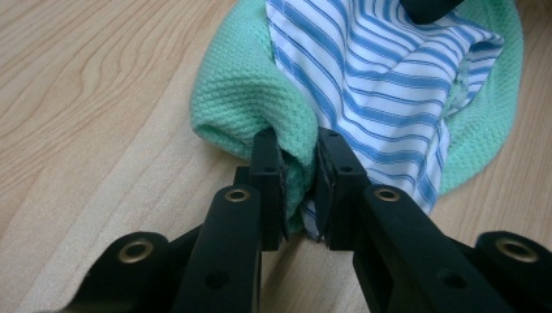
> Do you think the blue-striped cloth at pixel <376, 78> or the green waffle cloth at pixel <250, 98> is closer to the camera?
green waffle cloth
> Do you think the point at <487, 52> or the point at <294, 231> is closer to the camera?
point at <294, 231>
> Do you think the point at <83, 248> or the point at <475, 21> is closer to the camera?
point at <83, 248>
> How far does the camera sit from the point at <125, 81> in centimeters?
12.5
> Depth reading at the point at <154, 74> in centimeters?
12.8
